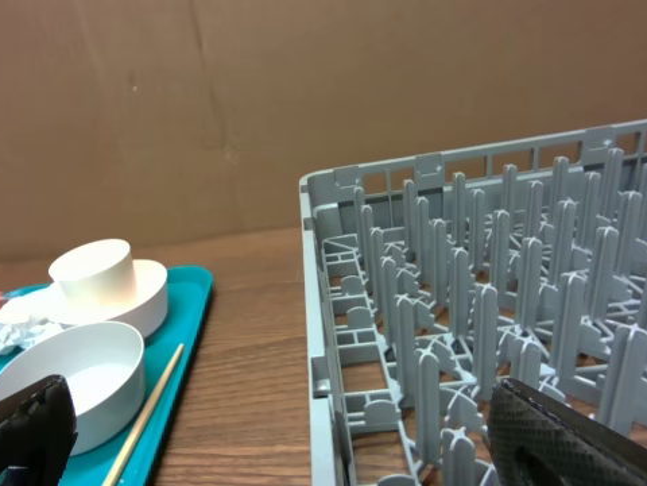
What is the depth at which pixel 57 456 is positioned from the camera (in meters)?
0.084

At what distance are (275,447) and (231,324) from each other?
160 mm

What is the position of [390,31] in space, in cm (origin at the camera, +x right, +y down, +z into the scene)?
(7.9, -25.3, 53.2)

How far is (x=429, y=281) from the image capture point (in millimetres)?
435

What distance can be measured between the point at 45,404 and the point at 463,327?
1.071ft

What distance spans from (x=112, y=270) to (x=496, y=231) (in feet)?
1.111

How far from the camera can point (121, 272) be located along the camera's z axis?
0.396 metres

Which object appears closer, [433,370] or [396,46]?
[433,370]

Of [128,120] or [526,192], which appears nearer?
[526,192]

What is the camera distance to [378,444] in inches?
11.51

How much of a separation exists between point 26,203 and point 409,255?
1.836 feet

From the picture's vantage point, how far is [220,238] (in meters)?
0.633

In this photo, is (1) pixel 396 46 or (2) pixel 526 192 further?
(1) pixel 396 46

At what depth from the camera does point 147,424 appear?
32.1cm

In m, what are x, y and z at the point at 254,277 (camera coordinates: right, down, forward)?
(-0.084, 0.041, 0.517)

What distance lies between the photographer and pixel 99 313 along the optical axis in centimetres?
39.1

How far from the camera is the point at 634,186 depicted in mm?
529
